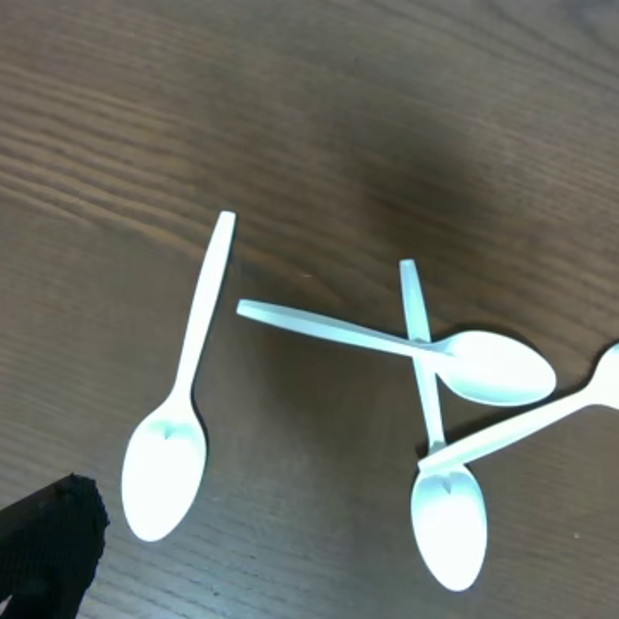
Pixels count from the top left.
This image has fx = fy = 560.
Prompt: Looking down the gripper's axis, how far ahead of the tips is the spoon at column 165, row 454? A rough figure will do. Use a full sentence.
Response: Only counting the approach direction, the spoon at column 165, row 454 is forward of the fingertip plane by 137 mm.

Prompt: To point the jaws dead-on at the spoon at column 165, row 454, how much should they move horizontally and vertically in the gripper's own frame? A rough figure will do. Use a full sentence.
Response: In gripper coordinates, pointing the fingers straight at the spoon at column 165, row 454 calls for a shift of 91 mm left and 106 mm down.

